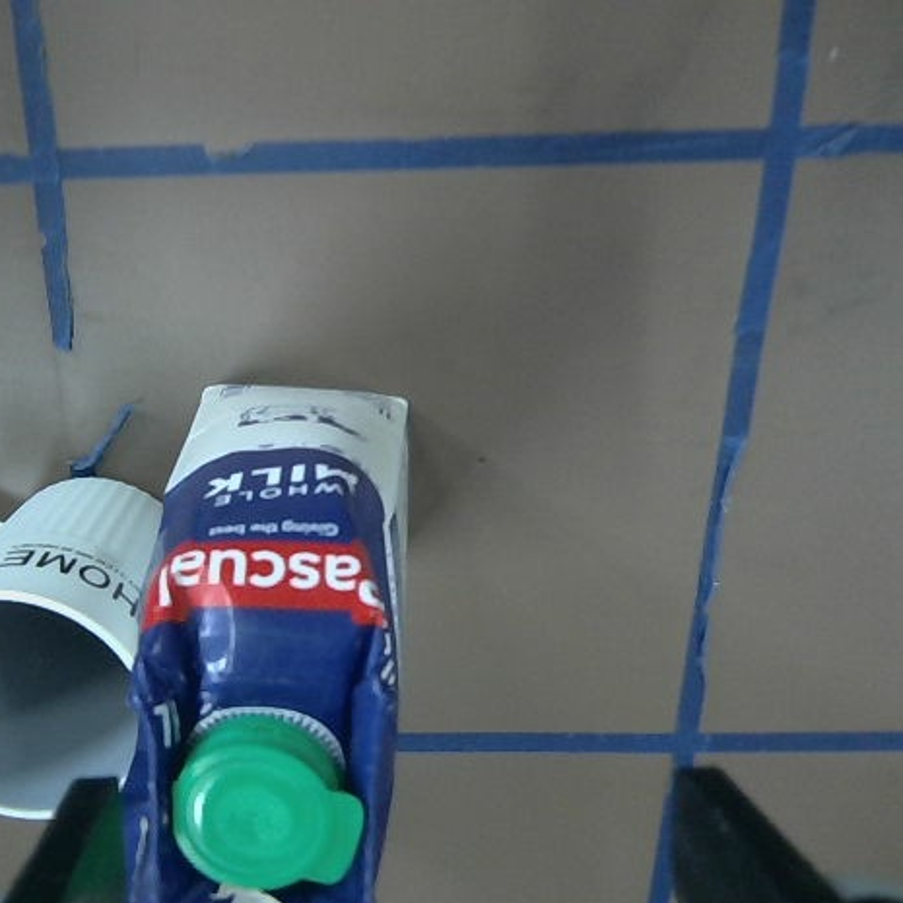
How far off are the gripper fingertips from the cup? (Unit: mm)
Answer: 212
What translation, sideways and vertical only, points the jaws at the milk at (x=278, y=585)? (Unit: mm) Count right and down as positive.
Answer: [-21, -35]
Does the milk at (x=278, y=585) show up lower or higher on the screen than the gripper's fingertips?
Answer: higher
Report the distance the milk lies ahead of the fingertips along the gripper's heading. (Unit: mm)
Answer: 16
